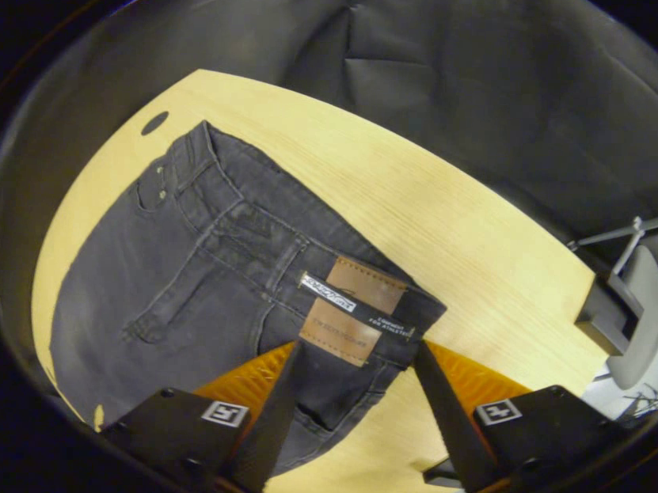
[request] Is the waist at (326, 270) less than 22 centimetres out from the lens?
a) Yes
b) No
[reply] a
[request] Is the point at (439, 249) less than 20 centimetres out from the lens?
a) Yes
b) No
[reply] a
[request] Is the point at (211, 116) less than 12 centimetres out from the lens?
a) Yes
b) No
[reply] b
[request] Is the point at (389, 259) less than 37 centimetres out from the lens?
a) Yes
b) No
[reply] a
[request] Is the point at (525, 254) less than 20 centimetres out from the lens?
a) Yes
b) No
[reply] a
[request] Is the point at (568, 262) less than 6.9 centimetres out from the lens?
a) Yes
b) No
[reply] b
